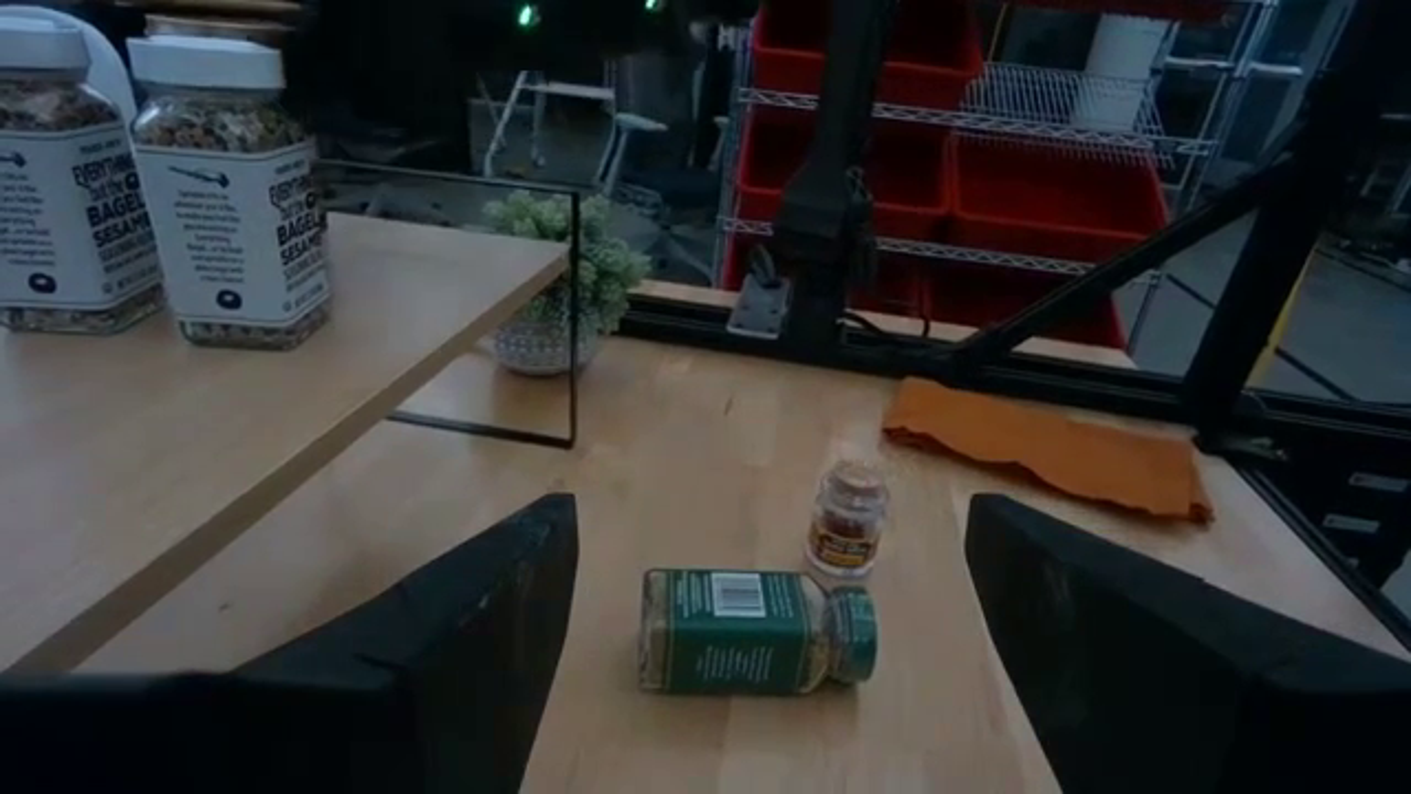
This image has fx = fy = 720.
The physical length of the tan-lidded jar located at (x=849, y=506) comes to roughly 66 millimeters.
The width of the tan-lidded jar located at (x=849, y=506) is 39 millimeters.
The camera is separated from the tan-lidded jar located at (x=849, y=506) by 398 millimeters.
